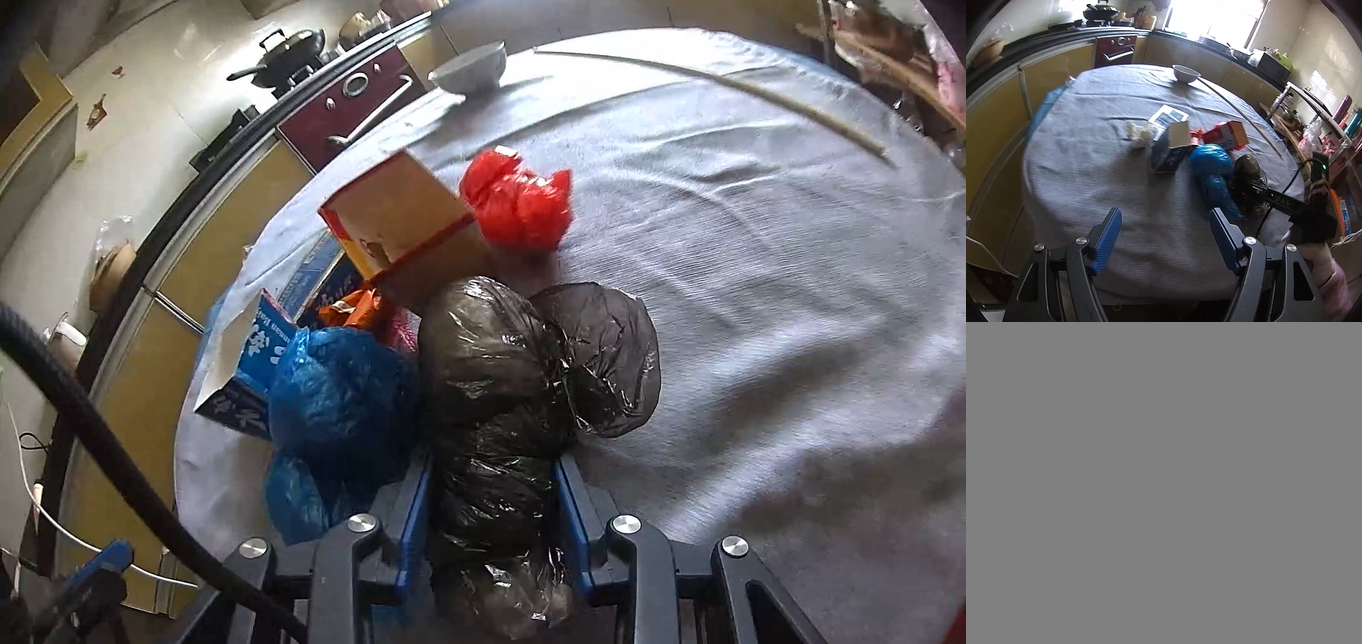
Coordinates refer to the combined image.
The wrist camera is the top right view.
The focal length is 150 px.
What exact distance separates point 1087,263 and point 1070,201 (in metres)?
0.15

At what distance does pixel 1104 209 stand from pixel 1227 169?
0.20m

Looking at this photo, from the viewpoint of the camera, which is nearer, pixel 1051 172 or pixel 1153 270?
pixel 1153 270

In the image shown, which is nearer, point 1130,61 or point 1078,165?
point 1078,165

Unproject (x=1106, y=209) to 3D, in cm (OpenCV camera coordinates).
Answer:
(-7.7, 6.4, 18.9)

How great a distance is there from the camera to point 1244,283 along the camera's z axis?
0.138ft

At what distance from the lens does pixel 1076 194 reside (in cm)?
18.9

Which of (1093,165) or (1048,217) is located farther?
(1093,165)

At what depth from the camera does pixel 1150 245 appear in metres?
0.17

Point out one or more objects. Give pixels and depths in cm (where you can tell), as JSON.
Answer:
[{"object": "red basket", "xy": [1335, 206]}, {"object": "shelf rack", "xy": [1327, 116]}, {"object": "long thin stick", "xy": [1244, 115], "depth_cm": 53.9}, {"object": "crumpled tissue", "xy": [1137, 133], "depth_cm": 25.5}, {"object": "flat leaflet", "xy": [1167, 117], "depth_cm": 29.7}, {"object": "grey-clothed round table", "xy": [1085, 174], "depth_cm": 21.4}]

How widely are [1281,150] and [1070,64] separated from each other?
88.7 centimetres

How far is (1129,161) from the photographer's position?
252 mm

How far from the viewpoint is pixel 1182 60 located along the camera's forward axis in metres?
1.32

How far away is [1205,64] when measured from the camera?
130.5cm

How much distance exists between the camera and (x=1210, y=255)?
7.10 inches

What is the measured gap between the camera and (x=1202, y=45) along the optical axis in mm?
1184

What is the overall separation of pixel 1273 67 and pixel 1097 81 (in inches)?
73.47

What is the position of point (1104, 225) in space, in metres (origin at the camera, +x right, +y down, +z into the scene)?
(-0.039, 0.041, 0.088)
